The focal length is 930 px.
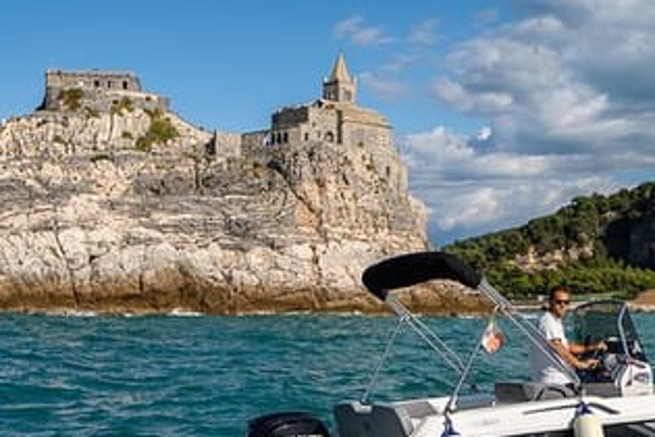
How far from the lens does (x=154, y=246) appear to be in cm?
6177

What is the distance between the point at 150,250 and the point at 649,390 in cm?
5371

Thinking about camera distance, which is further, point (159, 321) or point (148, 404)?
point (159, 321)

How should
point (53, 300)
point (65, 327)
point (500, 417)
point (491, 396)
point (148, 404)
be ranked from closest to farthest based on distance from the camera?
1. point (500, 417)
2. point (491, 396)
3. point (148, 404)
4. point (65, 327)
5. point (53, 300)

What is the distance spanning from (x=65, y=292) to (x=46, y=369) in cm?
3905

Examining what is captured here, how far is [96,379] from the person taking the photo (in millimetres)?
19986

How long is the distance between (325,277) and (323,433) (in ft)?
180

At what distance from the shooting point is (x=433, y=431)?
8.74 meters

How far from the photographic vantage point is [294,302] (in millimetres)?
63382

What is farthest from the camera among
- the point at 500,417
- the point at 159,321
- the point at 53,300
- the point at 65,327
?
the point at 53,300

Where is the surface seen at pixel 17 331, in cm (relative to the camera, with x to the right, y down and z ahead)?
(-1184, 440, 3699)

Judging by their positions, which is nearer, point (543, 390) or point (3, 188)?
point (543, 390)

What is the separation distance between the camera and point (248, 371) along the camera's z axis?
21.8m

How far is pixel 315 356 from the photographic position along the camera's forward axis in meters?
26.5

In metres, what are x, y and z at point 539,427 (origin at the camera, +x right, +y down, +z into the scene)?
(2.05, 2.02, 8.83)

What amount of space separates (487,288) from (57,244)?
5505cm

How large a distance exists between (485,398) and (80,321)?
39691 millimetres

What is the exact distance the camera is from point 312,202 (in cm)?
7045

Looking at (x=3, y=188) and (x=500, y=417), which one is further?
(x=3, y=188)

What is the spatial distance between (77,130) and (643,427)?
69.2m

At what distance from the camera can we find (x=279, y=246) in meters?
65.2

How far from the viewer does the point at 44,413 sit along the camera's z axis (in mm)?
15306

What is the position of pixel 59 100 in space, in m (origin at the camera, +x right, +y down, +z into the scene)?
(-22.56, -9.86, 82.20)
